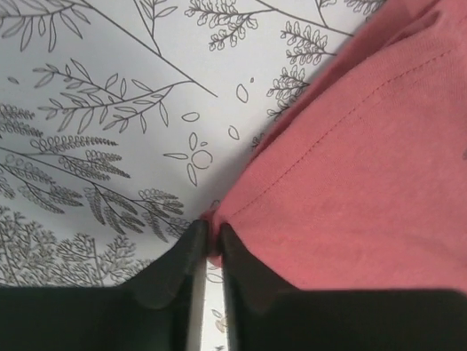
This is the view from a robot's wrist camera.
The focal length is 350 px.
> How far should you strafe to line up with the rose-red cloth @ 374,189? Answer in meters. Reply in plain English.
Should be 0.073 metres to the right.
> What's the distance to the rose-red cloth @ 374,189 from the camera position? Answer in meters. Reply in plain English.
About 0.155 metres from the camera.
